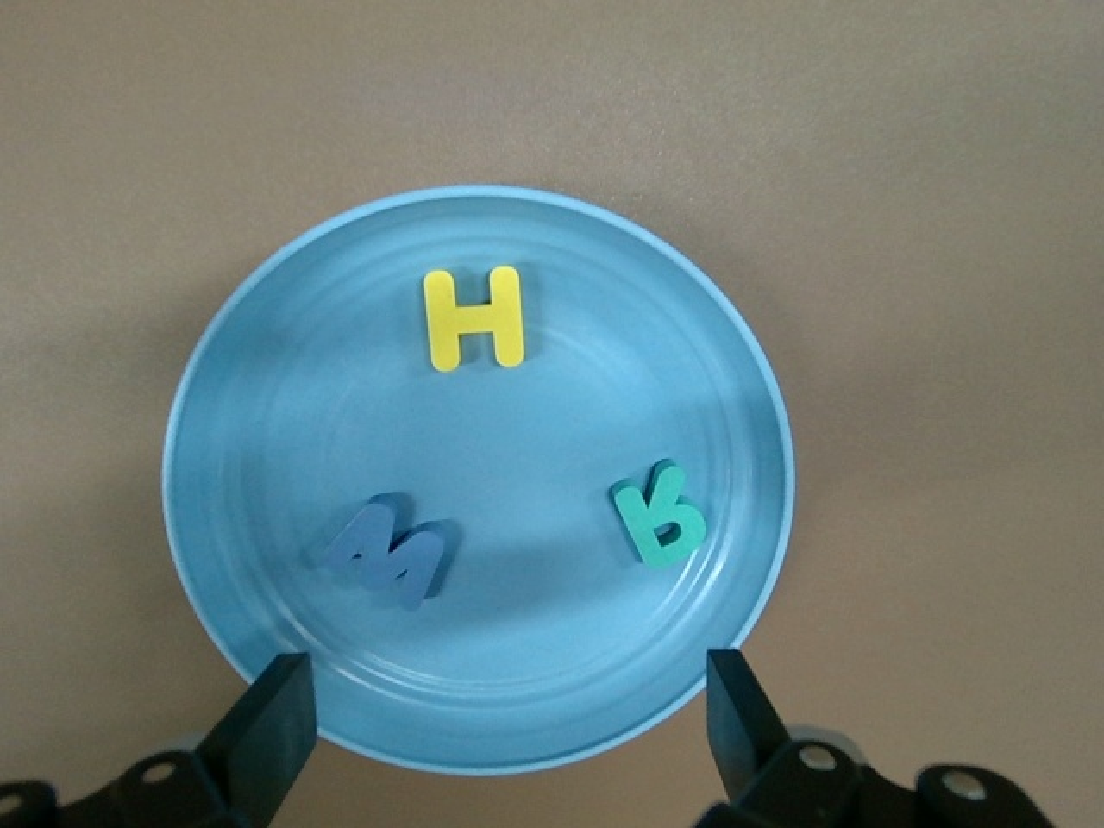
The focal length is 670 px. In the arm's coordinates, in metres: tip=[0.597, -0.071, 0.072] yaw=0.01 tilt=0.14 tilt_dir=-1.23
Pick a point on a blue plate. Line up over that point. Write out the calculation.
Blue plate: at (549, 646)
Where the gripper would land: (513, 536)
Gap right in the picture ≈ 0.013 m
Gap up in the picture ≈ -0.043 m
Picture right, in the arm's axes = (cos(yaw), sin(yaw)) = (cos(0.01), sin(0.01)) = (1.000, 0.010)
Picture up, in the arm's axes = (-sin(yaw), cos(yaw)) = (-0.010, 1.000)
Move = gap right × picture right + gap up × picture up = 0.013 × (1.000, 0.010) + (-0.043) × (-0.010, 1.000) = (0.013, -0.043) m
Goal = tip + move = (0.597, -0.071) + (0.013, -0.043) = (0.610, -0.114) m
Distance to move = √(0.013² + (-0.043)²) = 0.045 m
Lined up before moving (within 0.02 m)? 0.045 ≥ 0.02, so no
